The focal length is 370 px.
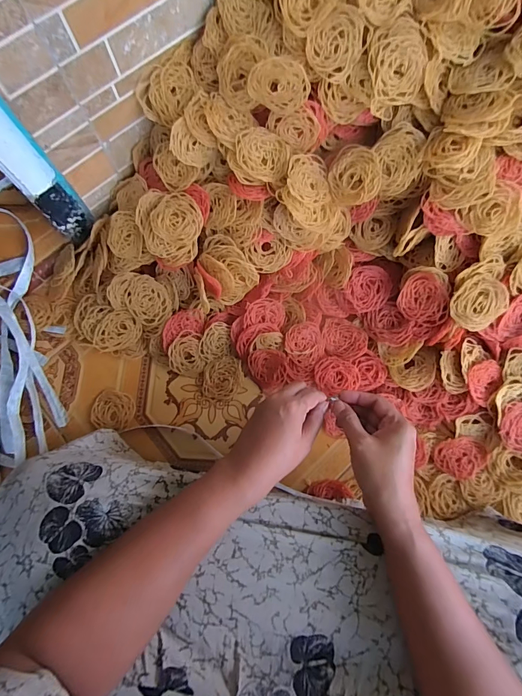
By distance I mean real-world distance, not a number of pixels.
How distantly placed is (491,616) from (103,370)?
51.1cm

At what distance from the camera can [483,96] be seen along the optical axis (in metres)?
0.365

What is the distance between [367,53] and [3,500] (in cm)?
59.9

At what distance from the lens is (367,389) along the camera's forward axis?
1.662 ft

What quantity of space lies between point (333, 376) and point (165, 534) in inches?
11.05

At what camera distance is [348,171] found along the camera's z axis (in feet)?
1.402

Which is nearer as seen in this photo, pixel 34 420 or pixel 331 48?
pixel 331 48

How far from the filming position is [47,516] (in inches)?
13.95

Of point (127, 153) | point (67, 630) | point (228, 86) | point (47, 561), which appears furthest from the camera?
point (127, 153)

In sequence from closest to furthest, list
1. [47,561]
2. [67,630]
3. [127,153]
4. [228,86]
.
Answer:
[67,630] < [47,561] < [228,86] < [127,153]

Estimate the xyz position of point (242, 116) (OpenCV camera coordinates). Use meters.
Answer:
(-0.023, -0.277, 0.417)

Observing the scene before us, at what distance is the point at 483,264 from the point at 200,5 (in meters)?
0.443

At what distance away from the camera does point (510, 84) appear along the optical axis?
1.179 ft

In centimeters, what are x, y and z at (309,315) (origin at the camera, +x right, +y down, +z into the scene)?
(6.7, -4.8, 52.0)

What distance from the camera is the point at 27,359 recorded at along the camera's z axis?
507 millimetres

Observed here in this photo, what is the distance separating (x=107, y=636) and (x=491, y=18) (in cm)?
66.0

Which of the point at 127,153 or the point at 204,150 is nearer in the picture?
the point at 204,150

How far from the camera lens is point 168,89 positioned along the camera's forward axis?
41.4 centimetres

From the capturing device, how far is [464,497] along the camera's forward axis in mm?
481

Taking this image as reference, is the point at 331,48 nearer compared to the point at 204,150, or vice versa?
the point at 331,48

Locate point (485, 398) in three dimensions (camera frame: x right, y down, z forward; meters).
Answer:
(0.281, 0.061, 0.475)

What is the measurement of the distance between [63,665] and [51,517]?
114 millimetres

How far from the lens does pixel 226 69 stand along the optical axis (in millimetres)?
399
